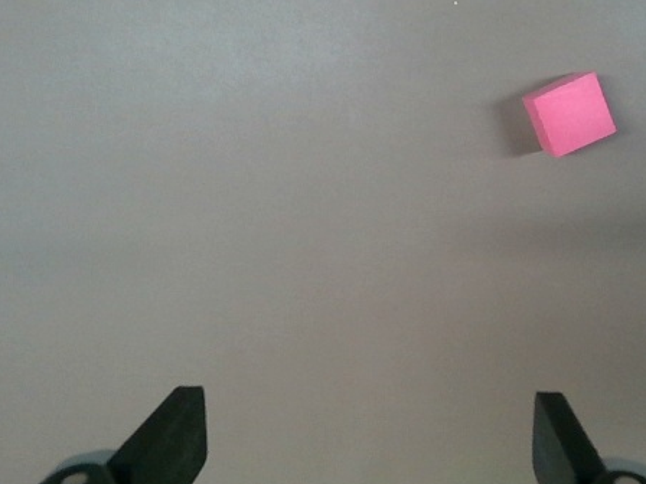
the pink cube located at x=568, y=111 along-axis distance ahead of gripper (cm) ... 35.4
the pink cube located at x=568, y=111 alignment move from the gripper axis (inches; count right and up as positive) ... [6.2, 4.8]
